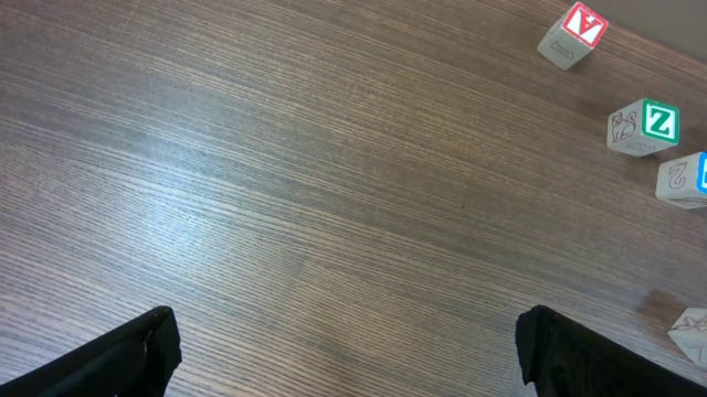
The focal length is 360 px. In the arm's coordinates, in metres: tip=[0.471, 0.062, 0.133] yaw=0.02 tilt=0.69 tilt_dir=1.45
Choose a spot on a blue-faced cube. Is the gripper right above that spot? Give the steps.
Blue-faced cube: at (681, 186)
Spot straight below the gripper: (328, 299)
Gap right in the picture ~ 0.255 m
Gap up in the picture ~ 0.080 m
Picture right, in the arm's axes = (cos(yaw), sin(yaw)) = (cos(0.02), sin(0.02)) = (1.000, 0.020)
Picture up, in the arm's axes = (-sin(yaw), cos(yaw)) = (-0.020, 1.000)
Move = gap right * picture right + gap up * picture up = 0.255 * (1.000, 0.020) + 0.080 * (-0.020, 1.000) = (0.253, 0.085) m
Goal = tip + move = (0.471, 0.062) + (0.253, 0.085) = (0.724, 0.147) m
Distance to move = sqrt(0.253**2 + 0.085**2) = 0.267 m
Lined up (within 0.02 m)? 0.267 >= 0.02, so no
